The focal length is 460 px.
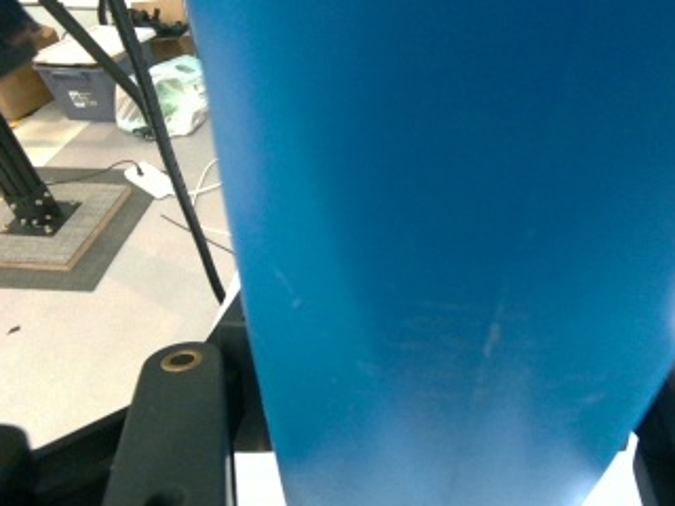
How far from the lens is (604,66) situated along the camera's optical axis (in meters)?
0.033

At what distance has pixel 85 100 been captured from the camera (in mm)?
2430

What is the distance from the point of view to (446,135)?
0.121 ft

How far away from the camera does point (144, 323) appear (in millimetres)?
1370

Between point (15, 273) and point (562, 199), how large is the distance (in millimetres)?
1890

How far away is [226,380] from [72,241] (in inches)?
73.29

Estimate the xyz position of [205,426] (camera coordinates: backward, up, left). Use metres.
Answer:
(-0.064, -0.024, 0.018)

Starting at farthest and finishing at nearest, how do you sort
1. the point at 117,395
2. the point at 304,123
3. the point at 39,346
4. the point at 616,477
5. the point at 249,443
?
the point at 39,346 → the point at 117,395 → the point at 616,477 → the point at 249,443 → the point at 304,123

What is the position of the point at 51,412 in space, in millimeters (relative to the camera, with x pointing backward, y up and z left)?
(-1175, -394, 702)

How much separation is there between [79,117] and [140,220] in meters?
1.139

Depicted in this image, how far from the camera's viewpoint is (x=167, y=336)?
4.335 ft

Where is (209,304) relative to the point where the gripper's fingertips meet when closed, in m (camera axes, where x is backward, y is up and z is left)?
(-1.288, -0.148, 0.394)

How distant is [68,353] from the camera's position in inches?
51.72

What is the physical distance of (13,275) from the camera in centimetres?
158.2

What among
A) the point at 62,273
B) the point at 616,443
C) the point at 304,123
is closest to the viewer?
the point at 304,123

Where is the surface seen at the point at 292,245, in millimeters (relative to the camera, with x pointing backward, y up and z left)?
(-47, 1, 5)

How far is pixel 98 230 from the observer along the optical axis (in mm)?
1739

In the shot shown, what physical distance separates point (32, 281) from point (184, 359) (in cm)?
175.8

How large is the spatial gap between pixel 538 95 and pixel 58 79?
2867 mm

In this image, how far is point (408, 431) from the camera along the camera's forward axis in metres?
0.060

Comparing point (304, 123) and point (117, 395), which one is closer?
point (304, 123)

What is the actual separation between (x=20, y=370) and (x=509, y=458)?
5.014 feet

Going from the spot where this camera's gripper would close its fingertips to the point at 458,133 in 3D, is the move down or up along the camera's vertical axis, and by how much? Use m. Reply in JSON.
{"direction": "up", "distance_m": 0.016}

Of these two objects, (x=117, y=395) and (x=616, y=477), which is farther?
(x=117, y=395)

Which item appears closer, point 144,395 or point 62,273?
point 144,395

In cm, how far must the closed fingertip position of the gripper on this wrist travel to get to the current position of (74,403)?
131.7

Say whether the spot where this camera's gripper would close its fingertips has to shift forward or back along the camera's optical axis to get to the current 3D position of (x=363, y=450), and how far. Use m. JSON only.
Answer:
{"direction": "back", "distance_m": 0.047}
